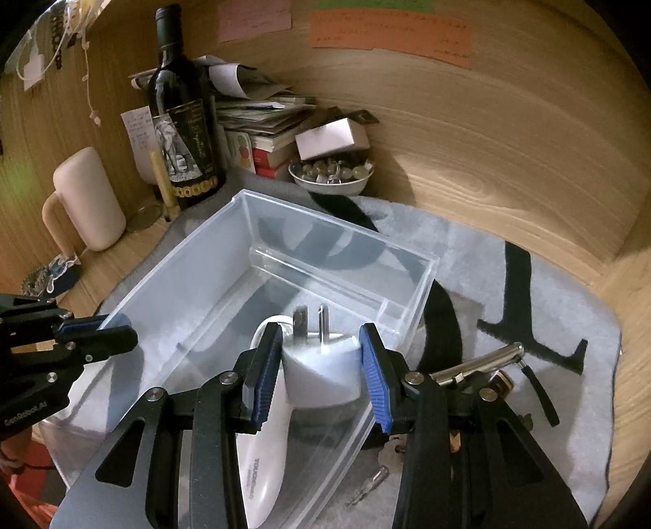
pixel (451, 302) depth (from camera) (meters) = 0.212
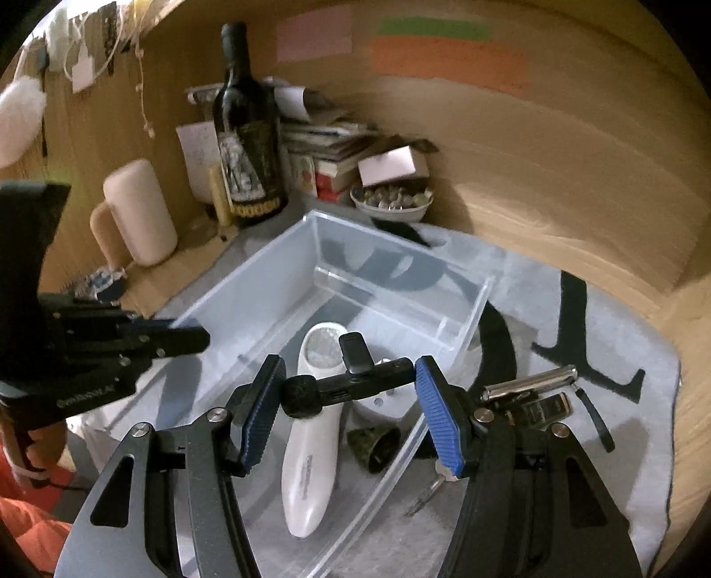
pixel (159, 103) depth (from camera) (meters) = 0.265
